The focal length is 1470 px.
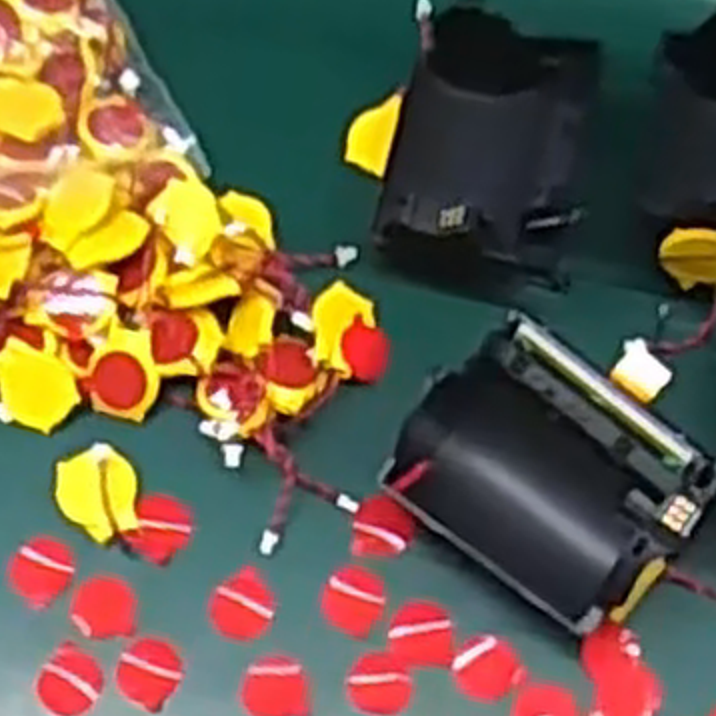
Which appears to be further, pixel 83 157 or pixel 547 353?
pixel 83 157

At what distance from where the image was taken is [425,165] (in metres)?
0.41

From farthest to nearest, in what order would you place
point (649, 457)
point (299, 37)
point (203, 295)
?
point (299, 37)
point (203, 295)
point (649, 457)

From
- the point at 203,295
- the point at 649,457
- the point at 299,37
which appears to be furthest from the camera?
the point at 299,37

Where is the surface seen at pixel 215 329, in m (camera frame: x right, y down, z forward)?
(-0.038, -0.008, 0.393)

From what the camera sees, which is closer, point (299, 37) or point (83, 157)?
point (83, 157)

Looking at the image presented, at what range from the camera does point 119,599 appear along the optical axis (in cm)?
37.4

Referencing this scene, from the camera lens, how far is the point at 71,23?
0.42 meters

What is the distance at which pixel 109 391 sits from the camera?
1.271ft

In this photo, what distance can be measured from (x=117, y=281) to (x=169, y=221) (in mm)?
21

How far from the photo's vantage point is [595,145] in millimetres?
398

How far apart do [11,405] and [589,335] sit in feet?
0.51

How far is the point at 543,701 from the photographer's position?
0.36 meters

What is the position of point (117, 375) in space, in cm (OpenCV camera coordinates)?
(-6.3, 0.5, 38.7)

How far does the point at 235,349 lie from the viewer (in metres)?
0.39

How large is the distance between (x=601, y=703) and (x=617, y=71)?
0.555 ft

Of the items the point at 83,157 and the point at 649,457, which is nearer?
the point at 649,457

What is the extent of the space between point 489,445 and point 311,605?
61 millimetres

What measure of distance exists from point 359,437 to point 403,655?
5.9cm

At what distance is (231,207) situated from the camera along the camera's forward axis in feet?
1.33

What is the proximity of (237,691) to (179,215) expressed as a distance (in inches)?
5.01

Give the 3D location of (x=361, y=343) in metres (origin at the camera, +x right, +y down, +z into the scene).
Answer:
(0.001, -0.004, 0.392)

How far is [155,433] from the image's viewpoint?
38.9 centimetres
